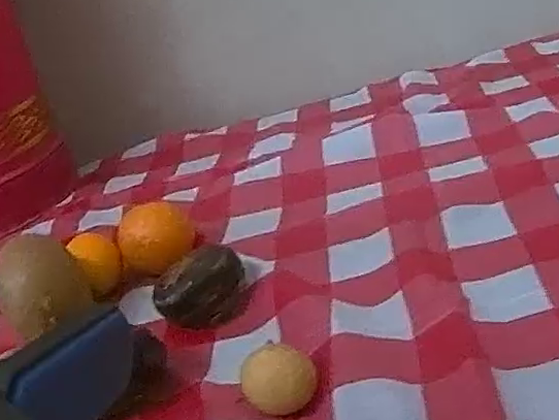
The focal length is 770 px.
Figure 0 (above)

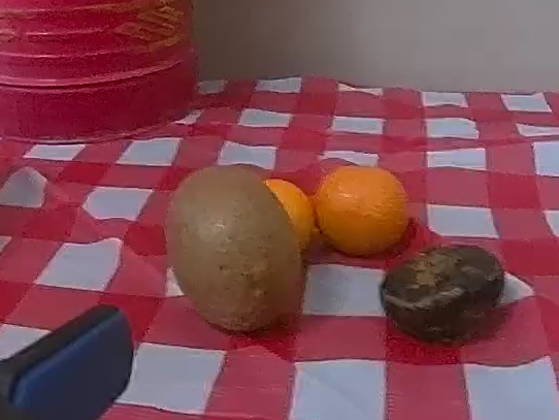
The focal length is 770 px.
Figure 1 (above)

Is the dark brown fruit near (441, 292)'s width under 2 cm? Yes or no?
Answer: No
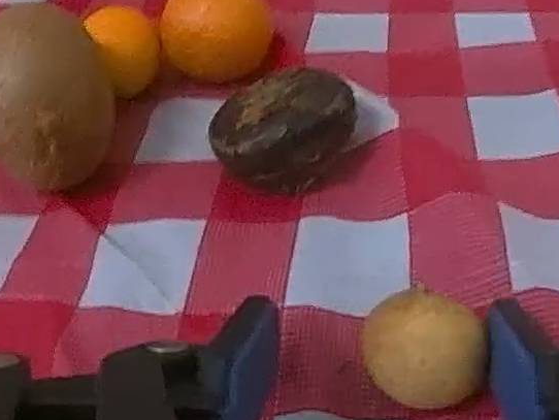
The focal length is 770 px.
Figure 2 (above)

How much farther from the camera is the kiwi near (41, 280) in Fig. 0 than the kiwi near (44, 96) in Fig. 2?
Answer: 10.9 cm
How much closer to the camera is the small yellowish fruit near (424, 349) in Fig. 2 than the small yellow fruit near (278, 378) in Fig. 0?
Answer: 9.4 cm
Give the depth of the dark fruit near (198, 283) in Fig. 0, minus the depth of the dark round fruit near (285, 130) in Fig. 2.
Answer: 10.6 cm
